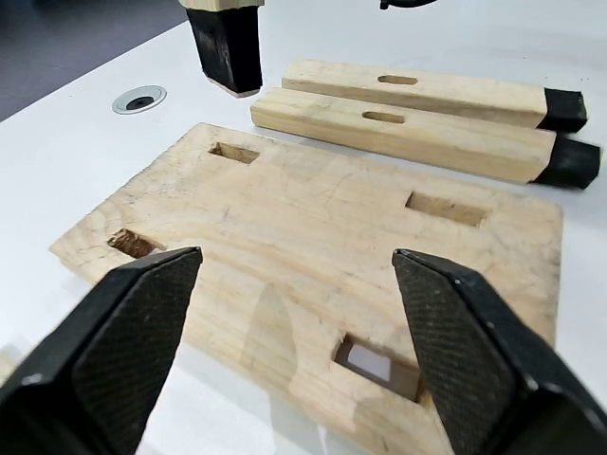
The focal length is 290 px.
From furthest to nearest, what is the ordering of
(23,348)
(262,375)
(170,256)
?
(23,348) > (262,375) > (170,256)

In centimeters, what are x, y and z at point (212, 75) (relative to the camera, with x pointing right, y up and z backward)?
(-5.3, 9.8, -16.9)

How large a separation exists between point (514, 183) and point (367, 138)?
0.107m

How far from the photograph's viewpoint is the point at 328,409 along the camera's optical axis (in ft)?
0.350

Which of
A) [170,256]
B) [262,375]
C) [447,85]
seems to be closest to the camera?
[170,256]

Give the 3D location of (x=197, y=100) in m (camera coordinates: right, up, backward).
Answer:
(-0.114, 0.154, -0.313)

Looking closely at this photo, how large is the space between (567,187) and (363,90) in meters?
0.167

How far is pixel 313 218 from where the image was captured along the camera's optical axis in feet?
0.524

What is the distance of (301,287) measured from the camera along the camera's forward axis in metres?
0.135

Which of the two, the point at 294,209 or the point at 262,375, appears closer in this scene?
the point at 262,375

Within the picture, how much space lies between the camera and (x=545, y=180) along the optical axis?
194mm

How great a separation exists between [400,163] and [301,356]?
0.553ft

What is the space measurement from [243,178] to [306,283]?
89 mm

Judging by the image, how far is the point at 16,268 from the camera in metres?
0.197

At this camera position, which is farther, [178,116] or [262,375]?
[178,116]

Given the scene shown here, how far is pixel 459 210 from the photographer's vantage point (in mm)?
162

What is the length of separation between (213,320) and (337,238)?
0.236 feet

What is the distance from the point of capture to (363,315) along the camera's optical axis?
0.125m

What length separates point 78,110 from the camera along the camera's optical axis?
32.7cm

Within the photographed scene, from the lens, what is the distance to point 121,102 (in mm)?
326

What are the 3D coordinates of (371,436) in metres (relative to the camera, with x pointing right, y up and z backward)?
(0.024, -0.069, -0.102)

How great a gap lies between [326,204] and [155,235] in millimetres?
101
